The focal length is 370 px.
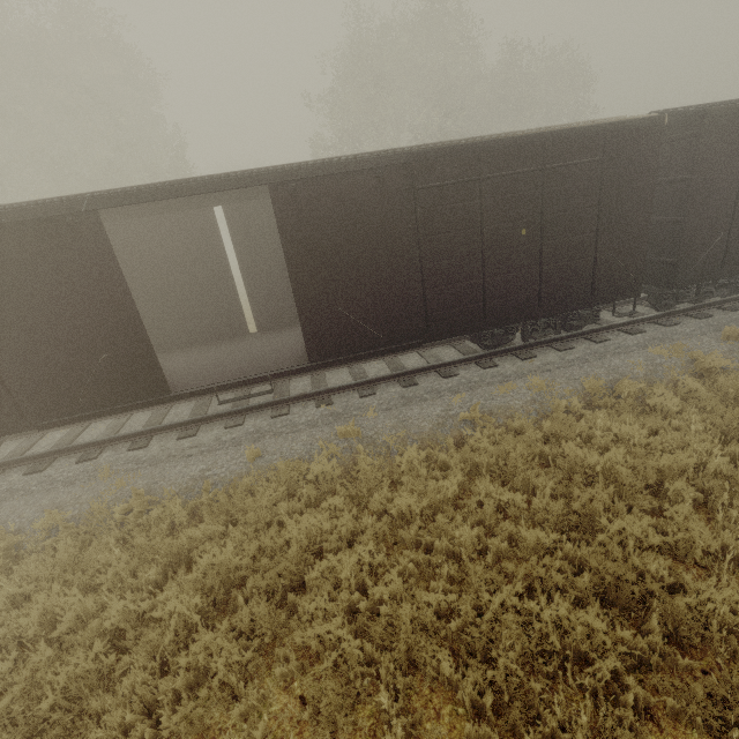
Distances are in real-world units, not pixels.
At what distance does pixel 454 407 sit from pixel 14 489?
913 cm

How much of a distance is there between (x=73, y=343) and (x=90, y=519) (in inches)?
124

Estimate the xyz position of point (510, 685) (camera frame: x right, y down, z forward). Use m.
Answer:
(1.39, 3.10, 3.63)

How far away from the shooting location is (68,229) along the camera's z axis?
599cm

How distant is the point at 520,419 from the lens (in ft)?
23.9

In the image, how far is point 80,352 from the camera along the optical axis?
263 inches

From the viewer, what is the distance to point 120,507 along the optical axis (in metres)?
6.44

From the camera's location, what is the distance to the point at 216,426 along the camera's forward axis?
8.45 meters

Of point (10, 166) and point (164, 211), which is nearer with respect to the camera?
point (164, 211)

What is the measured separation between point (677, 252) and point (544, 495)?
714 centimetres

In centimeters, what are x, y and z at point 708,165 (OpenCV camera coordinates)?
(728, -438, 794)

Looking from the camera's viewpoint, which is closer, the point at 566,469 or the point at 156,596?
the point at 156,596

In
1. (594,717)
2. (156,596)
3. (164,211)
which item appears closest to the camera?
(594,717)

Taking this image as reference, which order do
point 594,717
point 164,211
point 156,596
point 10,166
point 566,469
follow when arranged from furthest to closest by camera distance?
point 10,166
point 164,211
point 566,469
point 156,596
point 594,717

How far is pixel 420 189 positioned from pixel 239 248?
17.0 feet

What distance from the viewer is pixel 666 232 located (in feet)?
28.9

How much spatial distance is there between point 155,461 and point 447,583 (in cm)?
623

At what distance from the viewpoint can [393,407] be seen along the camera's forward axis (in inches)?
327

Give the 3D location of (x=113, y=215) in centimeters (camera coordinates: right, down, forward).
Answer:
(-594, -358, 858)

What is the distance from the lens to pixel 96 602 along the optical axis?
17.0ft

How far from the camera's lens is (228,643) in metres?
4.16

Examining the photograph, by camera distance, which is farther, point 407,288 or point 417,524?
point 407,288

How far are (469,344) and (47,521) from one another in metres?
10.1
